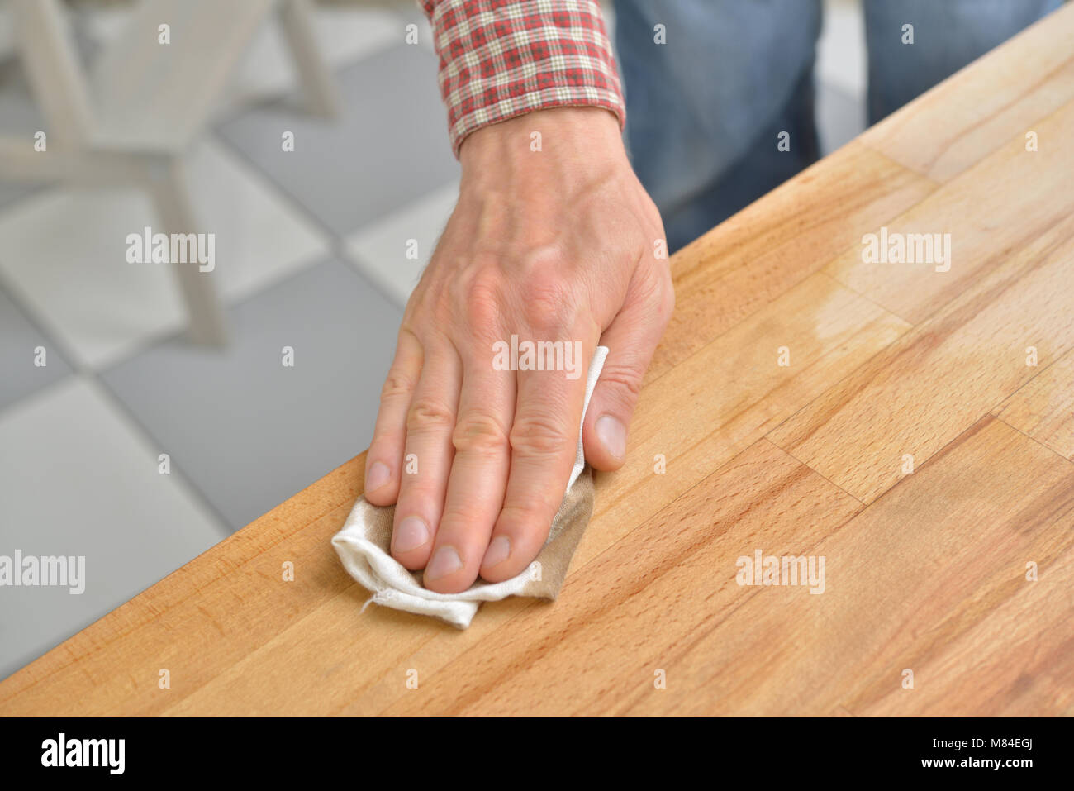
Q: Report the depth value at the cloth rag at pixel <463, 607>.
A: The range from the camera to the cloth rag at pixel <463, 607> is 53.3cm.
